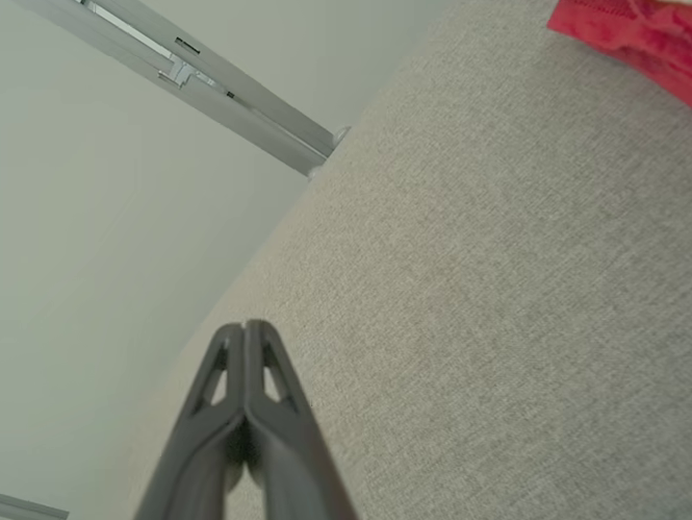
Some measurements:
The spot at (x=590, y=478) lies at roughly 0.166 m from the camera.
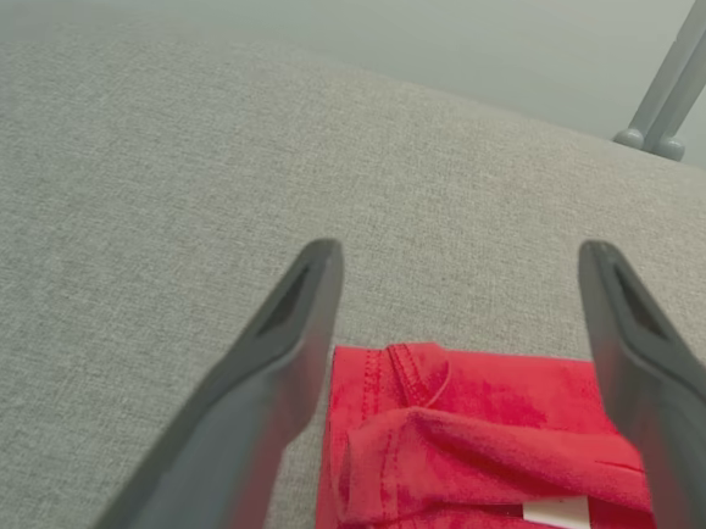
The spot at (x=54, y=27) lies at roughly 0.381 m from the camera.
